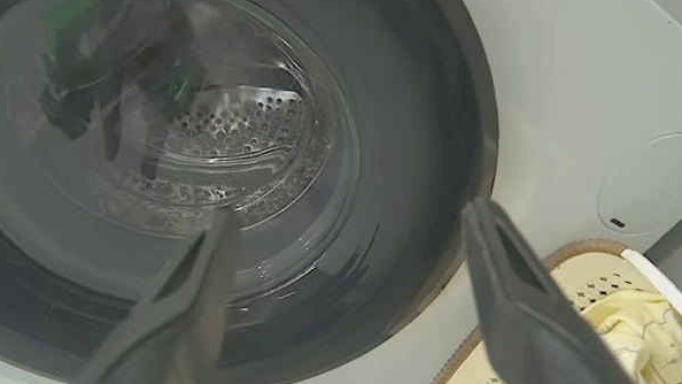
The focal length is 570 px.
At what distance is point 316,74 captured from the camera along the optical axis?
391mm

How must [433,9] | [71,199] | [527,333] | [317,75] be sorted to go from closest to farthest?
1. [527,333]
2. [433,9]
3. [317,75]
4. [71,199]

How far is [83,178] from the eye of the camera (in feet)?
1.488

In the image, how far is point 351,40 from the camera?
1.144 ft

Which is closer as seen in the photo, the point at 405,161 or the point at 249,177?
the point at 405,161

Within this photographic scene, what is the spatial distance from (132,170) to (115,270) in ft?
0.291

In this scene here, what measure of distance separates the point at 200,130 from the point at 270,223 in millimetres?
101

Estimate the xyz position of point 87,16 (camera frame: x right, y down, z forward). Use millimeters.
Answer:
(-170, -118, 377)

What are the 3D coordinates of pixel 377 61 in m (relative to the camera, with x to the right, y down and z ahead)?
(0.022, -0.082, 0.354)

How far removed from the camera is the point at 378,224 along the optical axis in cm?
43.5

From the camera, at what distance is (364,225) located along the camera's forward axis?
17.37 inches

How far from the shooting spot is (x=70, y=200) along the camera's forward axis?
45.9cm

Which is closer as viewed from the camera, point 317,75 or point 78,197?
point 317,75

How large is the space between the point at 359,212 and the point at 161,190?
16.8 centimetres

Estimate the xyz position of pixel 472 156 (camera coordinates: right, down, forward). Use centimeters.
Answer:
(8.9, -2.4, 38.6)

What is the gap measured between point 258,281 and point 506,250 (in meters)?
0.417

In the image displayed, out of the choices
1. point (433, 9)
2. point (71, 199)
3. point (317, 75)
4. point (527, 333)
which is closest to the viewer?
point (527, 333)

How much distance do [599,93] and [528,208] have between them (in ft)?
0.364

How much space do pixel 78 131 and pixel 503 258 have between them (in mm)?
410

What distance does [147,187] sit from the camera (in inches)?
18.61

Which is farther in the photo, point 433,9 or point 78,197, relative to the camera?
point 78,197

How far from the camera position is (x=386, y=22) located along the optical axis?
33.1cm

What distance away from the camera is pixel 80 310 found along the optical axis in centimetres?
47.5
